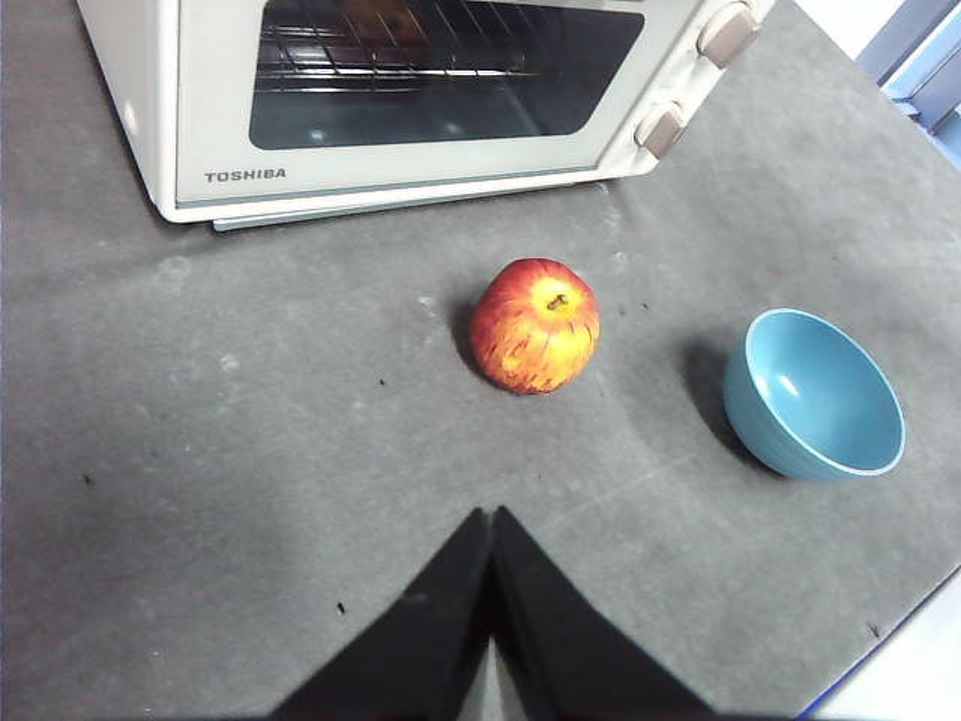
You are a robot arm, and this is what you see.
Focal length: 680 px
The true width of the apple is 7.7 cm.
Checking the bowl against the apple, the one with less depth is the apple.
